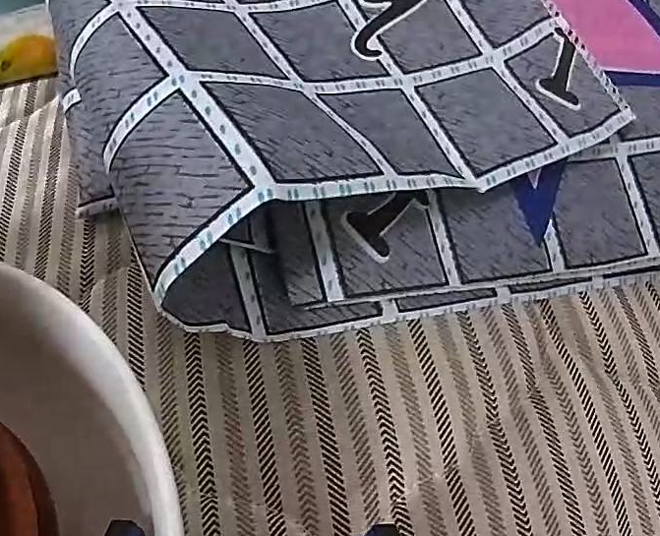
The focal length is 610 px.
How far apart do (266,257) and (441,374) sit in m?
0.059

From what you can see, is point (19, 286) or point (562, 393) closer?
point (19, 286)

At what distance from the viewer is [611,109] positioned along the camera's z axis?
19.6 centimetres

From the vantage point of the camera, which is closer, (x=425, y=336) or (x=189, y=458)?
(x=189, y=458)

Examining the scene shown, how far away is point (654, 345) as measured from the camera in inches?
7.24

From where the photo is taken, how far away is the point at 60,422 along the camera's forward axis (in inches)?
4.22

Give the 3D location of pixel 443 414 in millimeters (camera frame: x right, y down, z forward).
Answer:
(32, 39, 161)

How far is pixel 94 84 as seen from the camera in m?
0.152

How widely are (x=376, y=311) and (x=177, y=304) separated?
2.37 inches

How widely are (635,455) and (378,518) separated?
0.271 ft

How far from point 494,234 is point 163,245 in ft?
0.358

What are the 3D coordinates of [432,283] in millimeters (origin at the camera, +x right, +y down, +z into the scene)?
(31, 4, 180)

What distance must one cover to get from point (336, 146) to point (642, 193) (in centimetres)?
12.1

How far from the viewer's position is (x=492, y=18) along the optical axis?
8.08 inches

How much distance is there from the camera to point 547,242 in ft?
0.633

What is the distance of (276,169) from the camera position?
5.09 inches

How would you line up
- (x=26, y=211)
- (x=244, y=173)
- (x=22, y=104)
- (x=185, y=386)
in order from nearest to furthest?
(x=244, y=173)
(x=185, y=386)
(x=26, y=211)
(x=22, y=104)

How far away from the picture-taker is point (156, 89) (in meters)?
0.141

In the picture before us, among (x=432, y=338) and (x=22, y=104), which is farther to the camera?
(x=22, y=104)

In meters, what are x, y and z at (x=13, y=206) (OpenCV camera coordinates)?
(-0.110, -0.026, 0.194)

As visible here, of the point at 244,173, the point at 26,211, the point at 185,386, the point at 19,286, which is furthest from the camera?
the point at 26,211

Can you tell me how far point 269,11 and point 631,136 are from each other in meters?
0.134

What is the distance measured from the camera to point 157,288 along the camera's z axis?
0.422ft
